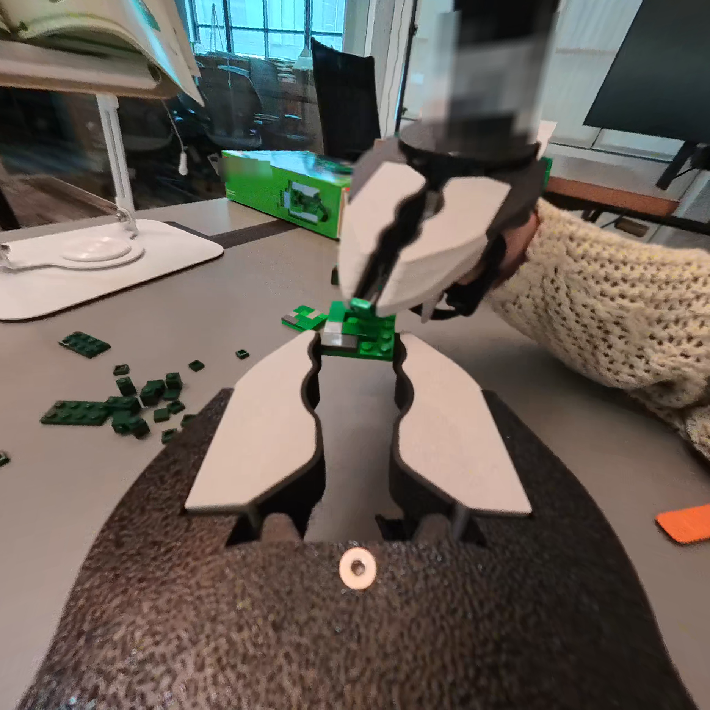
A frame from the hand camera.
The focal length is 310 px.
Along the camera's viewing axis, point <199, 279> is 33.5 cm out.
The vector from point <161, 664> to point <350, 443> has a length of 16.0 cm.
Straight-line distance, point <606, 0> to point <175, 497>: 460.8 cm.
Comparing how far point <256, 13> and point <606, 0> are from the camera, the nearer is point <606, 0>.
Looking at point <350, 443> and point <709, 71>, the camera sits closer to point <350, 443>.
